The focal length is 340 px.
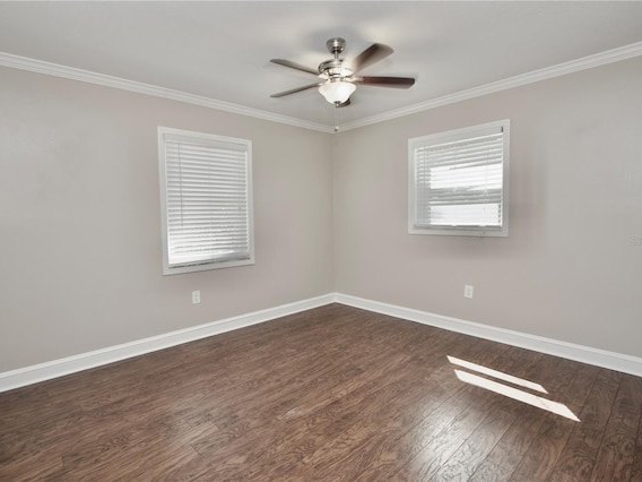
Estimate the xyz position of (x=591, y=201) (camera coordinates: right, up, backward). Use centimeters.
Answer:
(222, 32, -291)

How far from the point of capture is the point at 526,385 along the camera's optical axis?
2641 millimetres

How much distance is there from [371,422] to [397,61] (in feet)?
8.80

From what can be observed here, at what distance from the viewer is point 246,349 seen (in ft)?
11.0

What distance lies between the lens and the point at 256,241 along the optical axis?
4.10 metres

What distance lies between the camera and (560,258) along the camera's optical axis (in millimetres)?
3092

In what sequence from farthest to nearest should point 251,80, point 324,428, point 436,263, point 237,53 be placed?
1. point 436,263
2. point 251,80
3. point 237,53
4. point 324,428

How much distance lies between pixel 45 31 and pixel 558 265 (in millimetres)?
4295

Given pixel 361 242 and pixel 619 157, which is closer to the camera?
pixel 619 157

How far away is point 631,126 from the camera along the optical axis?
273cm

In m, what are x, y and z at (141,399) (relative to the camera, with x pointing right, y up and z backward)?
(-1.29, -1.14, -2.44)

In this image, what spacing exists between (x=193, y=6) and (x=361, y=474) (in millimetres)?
2746

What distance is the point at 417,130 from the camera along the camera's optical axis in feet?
13.1

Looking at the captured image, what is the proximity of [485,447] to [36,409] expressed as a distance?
2.91 meters

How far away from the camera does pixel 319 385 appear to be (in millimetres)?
2645

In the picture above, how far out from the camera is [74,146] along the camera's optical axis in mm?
2805

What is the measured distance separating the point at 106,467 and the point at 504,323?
3.41 metres

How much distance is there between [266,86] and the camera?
3.28 m

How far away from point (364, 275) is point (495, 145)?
218cm

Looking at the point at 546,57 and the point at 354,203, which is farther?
the point at 354,203

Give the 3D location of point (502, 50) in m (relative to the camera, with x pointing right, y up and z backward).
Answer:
(1.38, 1.45, -2.68)

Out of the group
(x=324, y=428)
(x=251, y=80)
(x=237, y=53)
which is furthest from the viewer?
(x=251, y=80)
